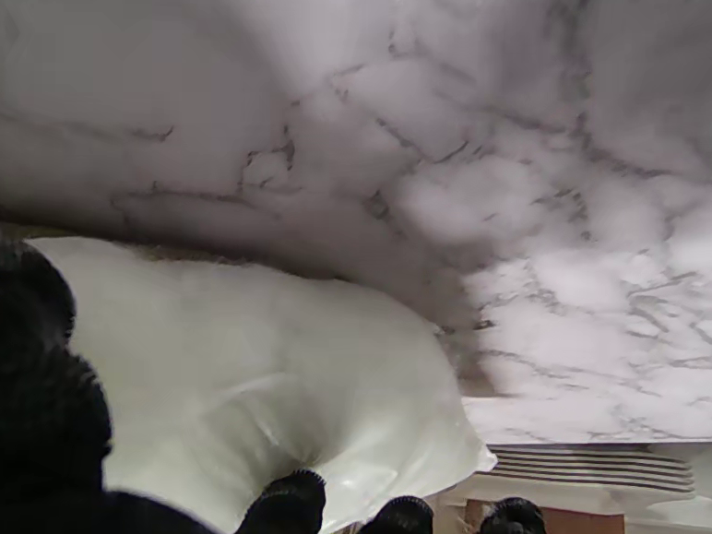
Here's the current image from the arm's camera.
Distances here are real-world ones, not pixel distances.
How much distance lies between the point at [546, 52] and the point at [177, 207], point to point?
About 0.145 m.
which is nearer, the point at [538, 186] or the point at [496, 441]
The point at [538, 186].
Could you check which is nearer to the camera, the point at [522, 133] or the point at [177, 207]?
The point at [522, 133].
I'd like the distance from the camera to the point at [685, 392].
About 0.317 m.
